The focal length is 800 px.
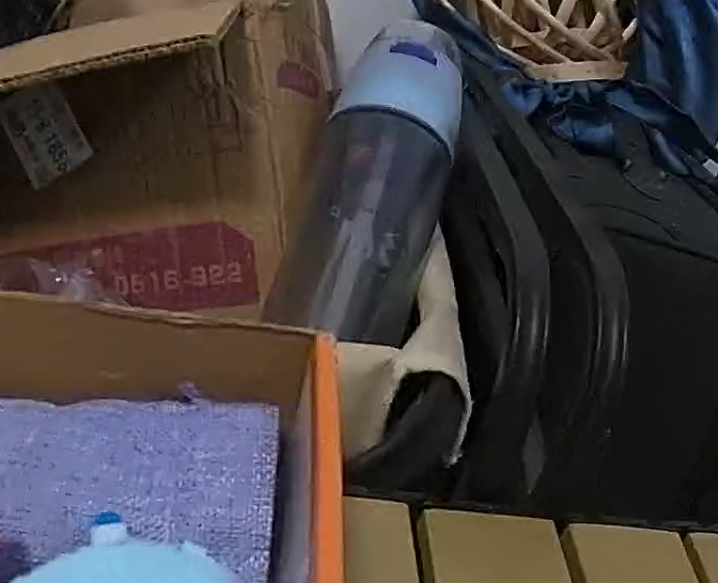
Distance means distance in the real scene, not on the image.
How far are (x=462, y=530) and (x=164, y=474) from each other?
119 mm

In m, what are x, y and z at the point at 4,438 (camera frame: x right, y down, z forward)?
(-0.108, 0.043, 0.224)

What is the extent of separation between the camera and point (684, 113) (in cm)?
59.9

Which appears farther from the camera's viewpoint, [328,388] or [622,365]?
[622,365]

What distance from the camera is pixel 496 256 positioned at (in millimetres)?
333

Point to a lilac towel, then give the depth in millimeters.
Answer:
[83,463], 219 millimeters

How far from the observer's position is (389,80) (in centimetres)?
42.6

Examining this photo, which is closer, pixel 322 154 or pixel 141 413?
pixel 141 413

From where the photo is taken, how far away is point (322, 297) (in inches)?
14.87

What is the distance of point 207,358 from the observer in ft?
0.818

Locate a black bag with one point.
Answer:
(637, 332)

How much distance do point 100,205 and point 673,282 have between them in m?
0.348

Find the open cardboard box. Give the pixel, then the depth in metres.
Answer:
[329,463], 0.192 metres

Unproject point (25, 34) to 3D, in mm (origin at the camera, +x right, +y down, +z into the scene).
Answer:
(-200, -173, 459)

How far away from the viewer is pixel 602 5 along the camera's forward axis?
0.599 meters

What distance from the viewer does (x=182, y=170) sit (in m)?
0.410

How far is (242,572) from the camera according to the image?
200 millimetres

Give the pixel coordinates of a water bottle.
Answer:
[372,175]

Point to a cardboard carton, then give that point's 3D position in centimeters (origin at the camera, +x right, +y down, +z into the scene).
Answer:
[126,164], at (-12.1, -7.0, 41.2)

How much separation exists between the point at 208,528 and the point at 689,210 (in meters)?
0.446

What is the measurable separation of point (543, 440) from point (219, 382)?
0.431 feet
